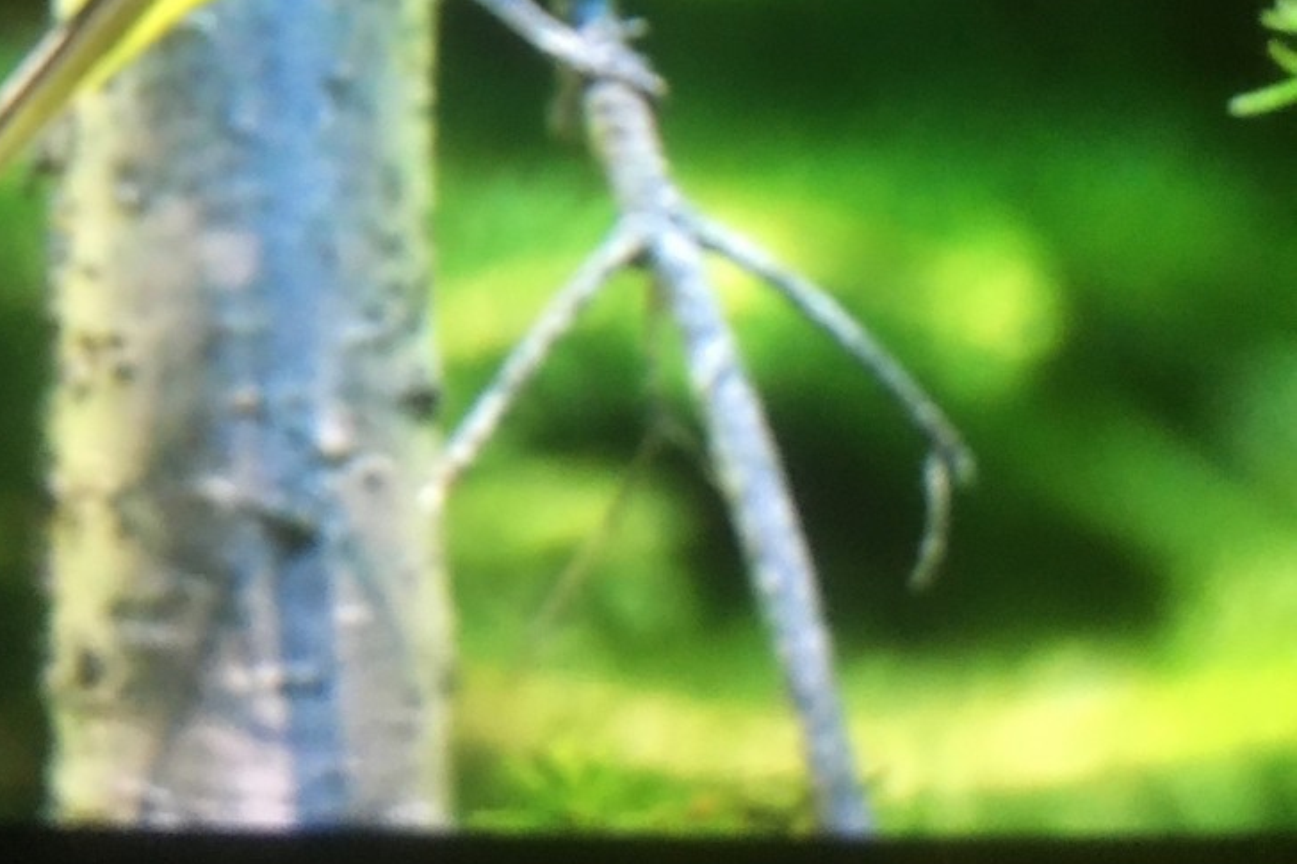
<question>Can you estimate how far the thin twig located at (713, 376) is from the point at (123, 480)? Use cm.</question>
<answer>8.5 cm</answer>
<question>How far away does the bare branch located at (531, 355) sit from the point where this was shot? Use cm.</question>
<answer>47.9 cm</answer>
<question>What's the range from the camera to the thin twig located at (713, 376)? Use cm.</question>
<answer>47.1 cm</answer>
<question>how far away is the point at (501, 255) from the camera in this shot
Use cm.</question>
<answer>52.7 cm</answer>
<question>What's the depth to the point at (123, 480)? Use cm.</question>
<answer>51.7 cm</answer>
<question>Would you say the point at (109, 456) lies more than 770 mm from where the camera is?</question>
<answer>no</answer>
